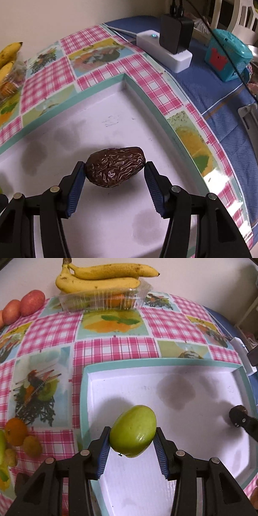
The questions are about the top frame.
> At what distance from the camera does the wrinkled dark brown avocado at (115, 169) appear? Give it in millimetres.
Around 102 millimetres.
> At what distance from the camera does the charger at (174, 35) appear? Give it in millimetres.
Around 142 millimetres.
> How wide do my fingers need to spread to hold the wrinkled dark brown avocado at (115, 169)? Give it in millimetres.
roughly 33 millimetres
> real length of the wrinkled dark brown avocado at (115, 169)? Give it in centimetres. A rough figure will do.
It's about 5 centimetres long.
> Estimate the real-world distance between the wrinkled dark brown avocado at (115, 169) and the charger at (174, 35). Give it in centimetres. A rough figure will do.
That's roughly 20 centimetres.
